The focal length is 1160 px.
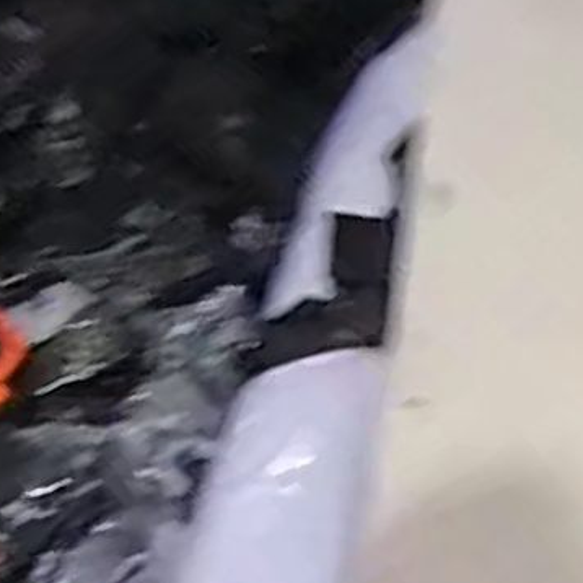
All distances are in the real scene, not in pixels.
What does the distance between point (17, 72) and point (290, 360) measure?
0.625 metres

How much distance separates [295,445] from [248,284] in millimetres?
349

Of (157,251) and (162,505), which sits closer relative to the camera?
(162,505)

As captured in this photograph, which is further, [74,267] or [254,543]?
[74,267]

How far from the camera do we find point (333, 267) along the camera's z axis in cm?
156.1

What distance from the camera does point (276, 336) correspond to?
1590 millimetres

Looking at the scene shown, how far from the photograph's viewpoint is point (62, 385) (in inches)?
67.24

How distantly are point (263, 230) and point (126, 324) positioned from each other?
0.244 m

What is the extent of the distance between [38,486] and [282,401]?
0.322 metres

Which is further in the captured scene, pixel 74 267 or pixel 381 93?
pixel 74 267

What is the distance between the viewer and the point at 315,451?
56.58 inches

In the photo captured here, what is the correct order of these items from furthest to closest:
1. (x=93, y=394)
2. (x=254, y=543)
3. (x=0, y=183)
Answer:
(x=0, y=183) → (x=93, y=394) → (x=254, y=543)

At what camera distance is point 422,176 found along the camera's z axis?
148.9 centimetres

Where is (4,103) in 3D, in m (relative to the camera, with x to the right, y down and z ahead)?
(-0.435, -0.287, 1.787)

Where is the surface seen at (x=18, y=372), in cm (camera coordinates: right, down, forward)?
(-38.8, 11.2, 172.7)

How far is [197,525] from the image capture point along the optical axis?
147.5 cm

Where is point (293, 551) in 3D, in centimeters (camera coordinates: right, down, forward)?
(0.5, 28.6, 133.4)

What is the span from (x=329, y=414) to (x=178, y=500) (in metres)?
0.246

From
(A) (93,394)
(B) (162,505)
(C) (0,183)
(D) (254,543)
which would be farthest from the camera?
(C) (0,183)

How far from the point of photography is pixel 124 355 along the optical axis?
172.1 centimetres

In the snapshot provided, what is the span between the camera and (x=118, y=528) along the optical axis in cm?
151.0

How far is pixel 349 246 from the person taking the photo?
1567mm

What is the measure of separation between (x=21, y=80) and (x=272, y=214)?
43.0 cm
